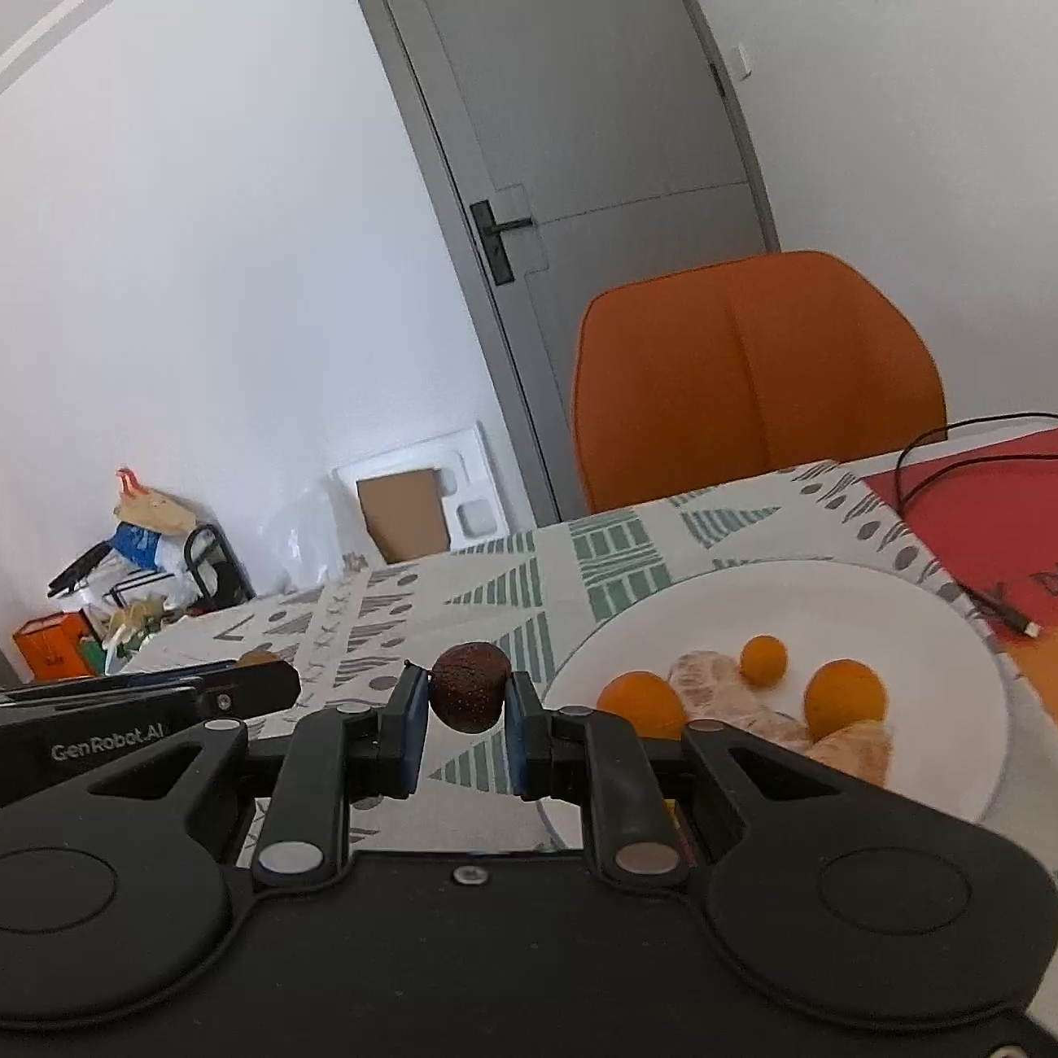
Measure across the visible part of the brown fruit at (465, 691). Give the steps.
True size: about 2.1 cm
Opposite edges: (456, 730), (478, 642)
Size in pixels = sqrt((478 - 456)^2 + (730 - 642)^2) = 91 px
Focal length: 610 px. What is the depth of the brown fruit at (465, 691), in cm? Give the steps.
Depth = focal length * true size / size in pixels = 610 * 2.1 / 91 = 14.1 cm
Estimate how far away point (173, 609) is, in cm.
177.7
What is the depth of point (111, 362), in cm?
169.4
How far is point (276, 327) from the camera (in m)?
1.62
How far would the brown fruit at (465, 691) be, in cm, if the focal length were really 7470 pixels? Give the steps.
Depth = focal length * true size / size in pixels = 7470 * 2.1 / 91 = 172.4 cm
